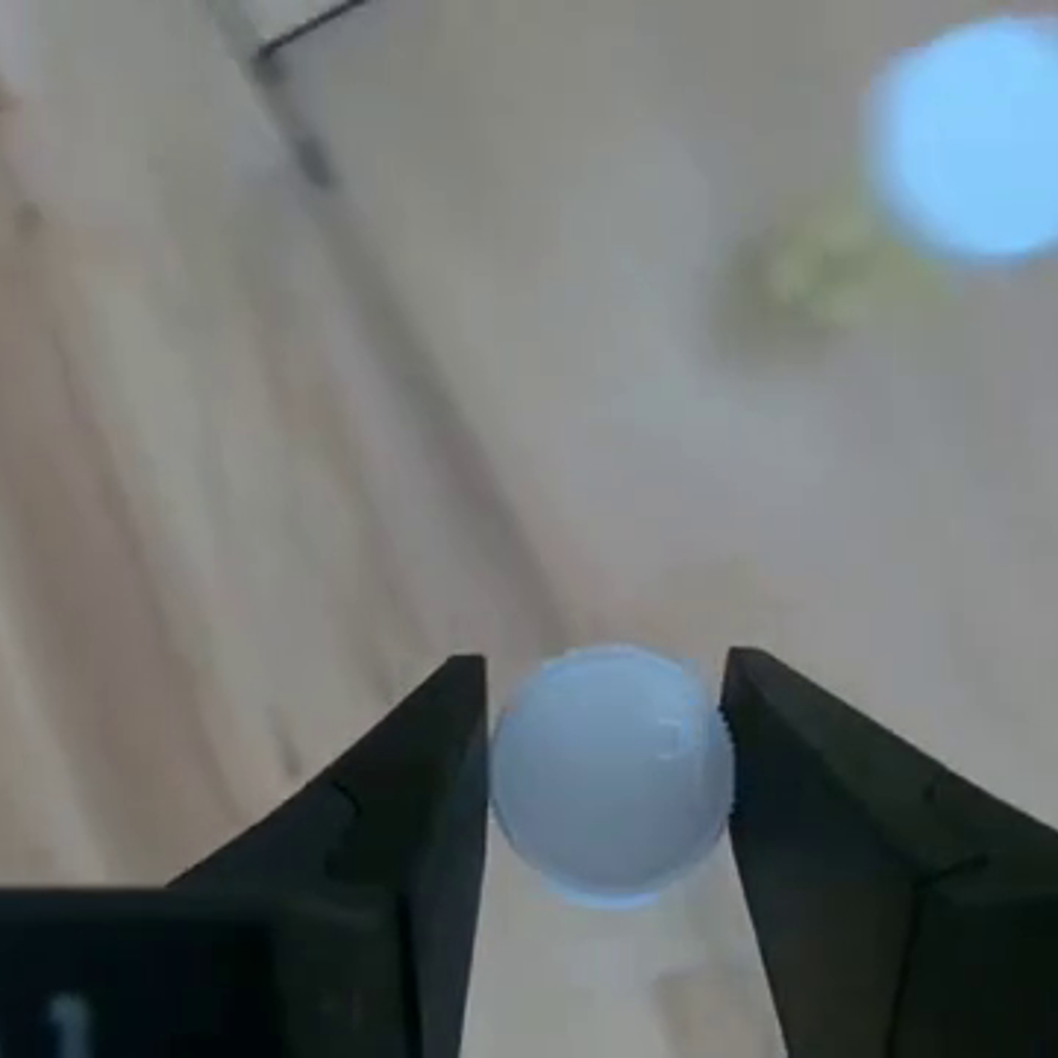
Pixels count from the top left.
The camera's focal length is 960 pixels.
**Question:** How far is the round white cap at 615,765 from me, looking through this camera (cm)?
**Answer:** 9.8 cm

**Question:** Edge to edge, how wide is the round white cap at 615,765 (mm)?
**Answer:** 26 mm

